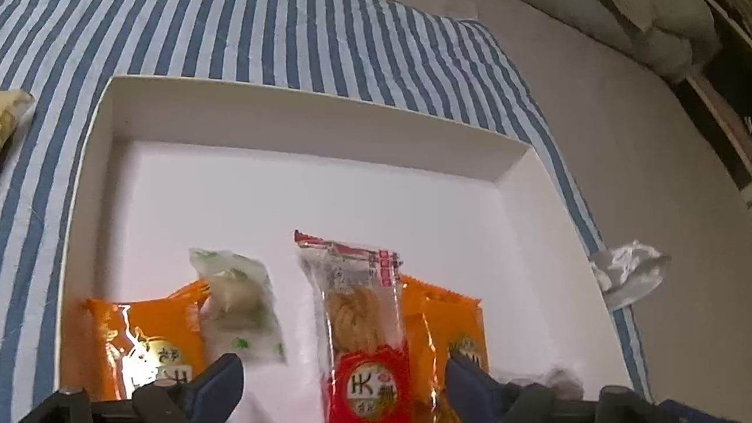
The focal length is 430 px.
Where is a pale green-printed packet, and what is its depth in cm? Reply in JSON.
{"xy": [241, 302], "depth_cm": 20.4}
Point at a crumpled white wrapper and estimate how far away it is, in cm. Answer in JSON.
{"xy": [629, 264], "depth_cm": 31.0}
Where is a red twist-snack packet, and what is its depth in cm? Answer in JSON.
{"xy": [365, 360], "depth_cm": 20.3}
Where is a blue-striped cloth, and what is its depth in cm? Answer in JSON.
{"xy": [228, 7], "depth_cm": 35.8}
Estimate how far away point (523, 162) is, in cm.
34.5
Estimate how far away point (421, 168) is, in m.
0.334
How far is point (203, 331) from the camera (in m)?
0.187
